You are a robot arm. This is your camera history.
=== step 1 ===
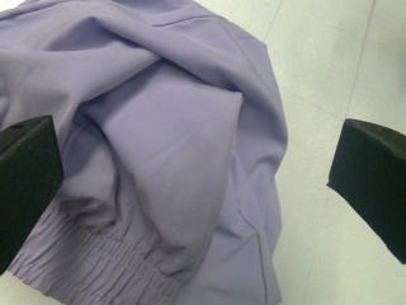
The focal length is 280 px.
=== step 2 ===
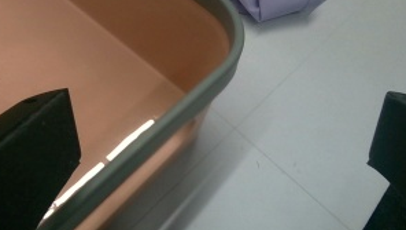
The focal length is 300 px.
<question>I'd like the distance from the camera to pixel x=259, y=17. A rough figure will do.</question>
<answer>about 260 mm</answer>
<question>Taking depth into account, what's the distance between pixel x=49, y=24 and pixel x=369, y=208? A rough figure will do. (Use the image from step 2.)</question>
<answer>about 274 mm</answer>
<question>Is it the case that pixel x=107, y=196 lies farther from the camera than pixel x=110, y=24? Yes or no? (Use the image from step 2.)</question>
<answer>no</answer>
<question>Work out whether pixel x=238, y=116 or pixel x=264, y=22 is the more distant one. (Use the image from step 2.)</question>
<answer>pixel x=264, y=22</answer>
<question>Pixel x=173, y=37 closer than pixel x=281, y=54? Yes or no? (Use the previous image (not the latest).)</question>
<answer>yes</answer>
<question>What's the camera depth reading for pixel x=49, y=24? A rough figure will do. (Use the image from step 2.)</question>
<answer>about 239 mm</answer>
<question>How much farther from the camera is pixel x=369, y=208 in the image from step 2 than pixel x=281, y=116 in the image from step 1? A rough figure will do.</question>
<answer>31 mm</answer>
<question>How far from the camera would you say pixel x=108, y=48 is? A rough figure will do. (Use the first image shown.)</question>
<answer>about 110 mm</answer>
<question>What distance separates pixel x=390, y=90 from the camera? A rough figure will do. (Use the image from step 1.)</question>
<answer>about 276 mm</answer>
